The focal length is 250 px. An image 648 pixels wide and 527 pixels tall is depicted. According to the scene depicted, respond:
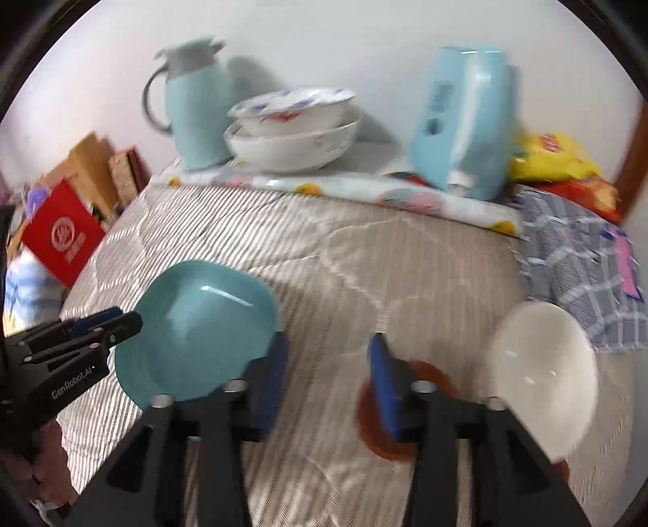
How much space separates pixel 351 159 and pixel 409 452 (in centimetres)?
37.3

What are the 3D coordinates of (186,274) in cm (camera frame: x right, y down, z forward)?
(-13.8, -0.1, 21.3)

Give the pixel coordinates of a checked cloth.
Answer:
[579, 268]

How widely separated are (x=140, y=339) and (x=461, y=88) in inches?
16.46

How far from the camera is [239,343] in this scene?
19.3cm

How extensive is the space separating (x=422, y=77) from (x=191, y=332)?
469 mm

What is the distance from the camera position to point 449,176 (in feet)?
0.87

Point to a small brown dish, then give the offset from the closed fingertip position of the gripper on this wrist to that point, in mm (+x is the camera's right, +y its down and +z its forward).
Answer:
(368, 421), offset (24, 58, 12)

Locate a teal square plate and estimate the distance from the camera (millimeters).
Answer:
[199,324], 202 millimeters

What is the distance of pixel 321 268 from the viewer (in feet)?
0.79

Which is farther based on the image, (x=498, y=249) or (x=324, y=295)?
(x=498, y=249)

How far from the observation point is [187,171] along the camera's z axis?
362 mm

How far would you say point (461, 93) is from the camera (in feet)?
0.63

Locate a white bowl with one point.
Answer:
(543, 373)

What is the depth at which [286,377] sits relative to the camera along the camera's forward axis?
184 mm

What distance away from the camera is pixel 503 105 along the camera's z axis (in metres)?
0.14

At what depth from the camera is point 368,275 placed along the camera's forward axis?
23.5 cm

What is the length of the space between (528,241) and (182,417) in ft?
1.06

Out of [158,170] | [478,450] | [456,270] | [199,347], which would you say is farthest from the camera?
[158,170]

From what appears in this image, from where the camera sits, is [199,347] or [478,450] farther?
[199,347]

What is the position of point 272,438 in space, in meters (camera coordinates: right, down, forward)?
(-0.043, 0.123, 0.155)
